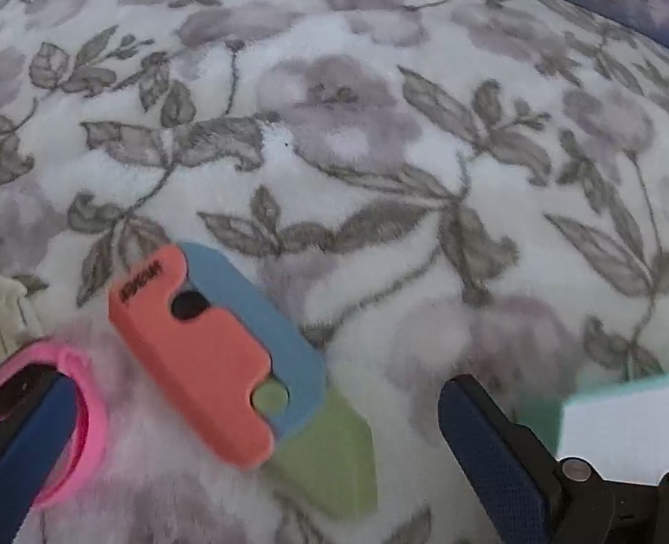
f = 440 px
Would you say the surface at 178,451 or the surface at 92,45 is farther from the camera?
the surface at 92,45
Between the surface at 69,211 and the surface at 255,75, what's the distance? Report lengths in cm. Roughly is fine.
10 cm
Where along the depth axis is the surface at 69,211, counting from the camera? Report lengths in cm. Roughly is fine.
15 cm
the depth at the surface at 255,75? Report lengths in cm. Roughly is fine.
19 cm
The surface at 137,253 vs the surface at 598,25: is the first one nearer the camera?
yep
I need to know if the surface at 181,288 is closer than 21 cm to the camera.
yep
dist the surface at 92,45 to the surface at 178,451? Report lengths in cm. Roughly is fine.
21 cm
